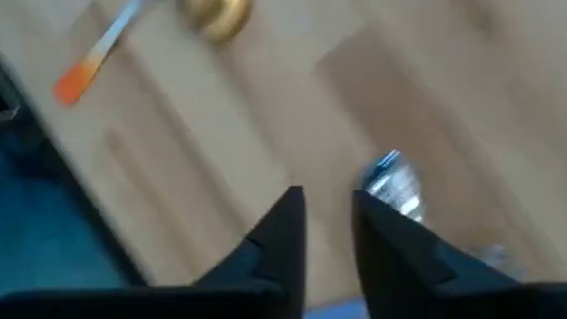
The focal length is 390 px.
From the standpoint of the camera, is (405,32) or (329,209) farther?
(329,209)

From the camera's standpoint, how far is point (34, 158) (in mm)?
292

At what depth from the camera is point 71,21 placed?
0.26 m

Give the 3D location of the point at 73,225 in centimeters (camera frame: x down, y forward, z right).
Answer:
(4.8, 29.8, -15.5)

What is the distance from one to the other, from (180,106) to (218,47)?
0.04 m

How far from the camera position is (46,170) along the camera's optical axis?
0.960 feet

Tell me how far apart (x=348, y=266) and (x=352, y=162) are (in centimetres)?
6.3

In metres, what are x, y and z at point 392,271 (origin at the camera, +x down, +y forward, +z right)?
(0.020, 0.072, 0.020)

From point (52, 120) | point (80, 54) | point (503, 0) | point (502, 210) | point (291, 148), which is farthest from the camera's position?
point (52, 120)

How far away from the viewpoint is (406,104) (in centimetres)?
19.9

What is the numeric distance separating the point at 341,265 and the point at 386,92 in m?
0.10

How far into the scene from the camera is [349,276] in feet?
0.76

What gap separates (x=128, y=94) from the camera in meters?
0.26

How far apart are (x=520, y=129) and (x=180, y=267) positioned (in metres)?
0.22

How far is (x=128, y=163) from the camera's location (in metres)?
0.27

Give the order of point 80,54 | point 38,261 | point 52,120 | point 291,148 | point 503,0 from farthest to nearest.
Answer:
1. point 38,261
2. point 52,120
3. point 80,54
4. point 291,148
5. point 503,0

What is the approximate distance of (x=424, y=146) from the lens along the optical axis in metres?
0.20

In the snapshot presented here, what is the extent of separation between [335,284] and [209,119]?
12.5 cm

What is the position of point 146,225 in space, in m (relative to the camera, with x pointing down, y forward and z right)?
(0.045, 0.276, -0.093)

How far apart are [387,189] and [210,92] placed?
0.384ft

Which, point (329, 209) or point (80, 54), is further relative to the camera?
point (80, 54)

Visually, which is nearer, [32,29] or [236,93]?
[236,93]

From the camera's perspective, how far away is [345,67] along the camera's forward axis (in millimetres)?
205
